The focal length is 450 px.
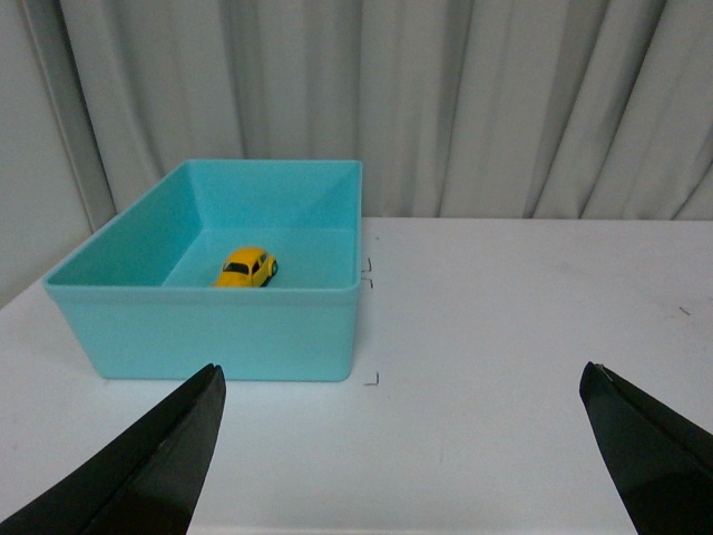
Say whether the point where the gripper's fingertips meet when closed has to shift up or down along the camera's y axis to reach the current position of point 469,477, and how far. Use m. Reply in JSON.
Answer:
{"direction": "down", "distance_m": 0.137}

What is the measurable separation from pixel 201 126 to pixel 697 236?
0.778 metres

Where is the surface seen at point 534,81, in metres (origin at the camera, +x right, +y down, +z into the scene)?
(0.232, -0.250, 0.576)

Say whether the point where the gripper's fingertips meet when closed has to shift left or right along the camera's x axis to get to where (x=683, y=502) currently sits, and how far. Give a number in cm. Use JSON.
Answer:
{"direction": "right", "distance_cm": 4.6}

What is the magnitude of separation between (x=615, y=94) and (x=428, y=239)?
1.034ft

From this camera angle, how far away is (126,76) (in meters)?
0.572

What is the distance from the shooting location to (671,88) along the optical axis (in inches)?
22.51

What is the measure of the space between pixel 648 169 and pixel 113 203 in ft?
2.590

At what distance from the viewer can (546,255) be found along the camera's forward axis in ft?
2.101

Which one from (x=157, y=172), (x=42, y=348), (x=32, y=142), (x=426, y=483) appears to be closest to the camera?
(x=426, y=483)

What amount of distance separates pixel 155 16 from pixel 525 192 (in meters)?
0.542

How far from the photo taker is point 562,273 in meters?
0.606

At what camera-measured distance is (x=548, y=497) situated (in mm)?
332

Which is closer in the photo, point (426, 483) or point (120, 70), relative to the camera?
point (426, 483)

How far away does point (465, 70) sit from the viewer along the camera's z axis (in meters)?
0.571

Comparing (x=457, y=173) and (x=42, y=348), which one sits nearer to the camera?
(x=42, y=348)

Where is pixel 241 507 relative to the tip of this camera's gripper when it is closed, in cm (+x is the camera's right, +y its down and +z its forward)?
(-9.2, 14.7, 21.6)

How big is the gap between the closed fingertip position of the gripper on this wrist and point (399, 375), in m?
0.343

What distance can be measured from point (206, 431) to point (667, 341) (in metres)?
0.550

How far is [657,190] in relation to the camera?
63.8 centimetres

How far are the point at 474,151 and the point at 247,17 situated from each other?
341mm

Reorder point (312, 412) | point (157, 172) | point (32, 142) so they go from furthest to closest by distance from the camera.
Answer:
point (157, 172) > point (32, 142) > point (312, 412)

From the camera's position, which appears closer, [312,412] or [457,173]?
[312,412]

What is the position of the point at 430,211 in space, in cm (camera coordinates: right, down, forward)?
(11.3, -9.5, 67.5)

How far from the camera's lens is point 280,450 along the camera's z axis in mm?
361

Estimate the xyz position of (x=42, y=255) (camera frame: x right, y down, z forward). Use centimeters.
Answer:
(-40.0, -2.3, 56.2)

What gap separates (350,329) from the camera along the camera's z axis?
0.370 meters
